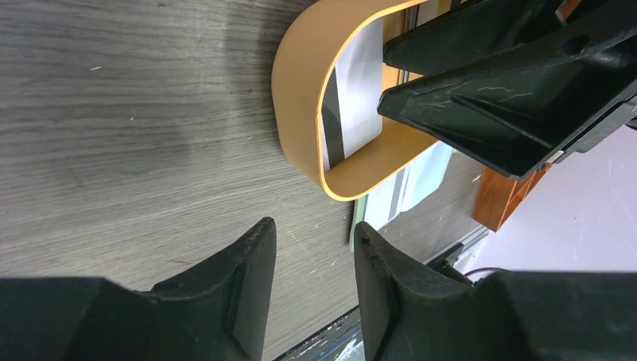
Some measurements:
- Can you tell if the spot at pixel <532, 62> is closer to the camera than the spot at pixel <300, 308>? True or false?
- true
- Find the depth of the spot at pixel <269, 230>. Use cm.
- 12cm.
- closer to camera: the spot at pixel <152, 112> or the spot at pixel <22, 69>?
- The spot at pixel <22, 69>, it seems.
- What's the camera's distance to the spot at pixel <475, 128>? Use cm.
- 16cm.
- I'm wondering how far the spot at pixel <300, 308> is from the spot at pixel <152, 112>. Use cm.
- Best guess: 25cm.
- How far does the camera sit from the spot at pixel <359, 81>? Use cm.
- It's about 19cm away.
